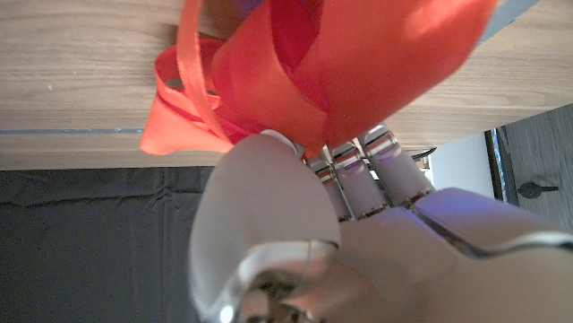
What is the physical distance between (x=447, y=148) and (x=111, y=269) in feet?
5.900

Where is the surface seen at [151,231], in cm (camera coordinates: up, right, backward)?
(-16.7, -40.9, -59.8)

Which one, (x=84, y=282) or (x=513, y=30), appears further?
(x=84, y=282)

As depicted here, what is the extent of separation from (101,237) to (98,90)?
2.041ft

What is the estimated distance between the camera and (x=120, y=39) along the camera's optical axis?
4.77 inches

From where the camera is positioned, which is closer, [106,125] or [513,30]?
[513,30]

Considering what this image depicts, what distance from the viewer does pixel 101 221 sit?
59.1 centimetres

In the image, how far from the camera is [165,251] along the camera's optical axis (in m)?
0.600

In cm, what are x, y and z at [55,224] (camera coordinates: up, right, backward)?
(-14.4, -68.7, -58.6)

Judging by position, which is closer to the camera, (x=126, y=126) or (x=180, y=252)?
(x=126, y=126)

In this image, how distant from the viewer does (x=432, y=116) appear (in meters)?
0.254

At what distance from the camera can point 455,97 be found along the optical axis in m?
0.208

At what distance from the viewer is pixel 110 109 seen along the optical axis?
8.23 inches

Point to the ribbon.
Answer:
[312, 73]

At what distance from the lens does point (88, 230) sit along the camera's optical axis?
1.934ft

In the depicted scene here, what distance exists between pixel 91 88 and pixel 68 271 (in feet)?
2.359

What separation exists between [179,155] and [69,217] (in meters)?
0.488

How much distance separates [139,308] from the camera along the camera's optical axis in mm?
591
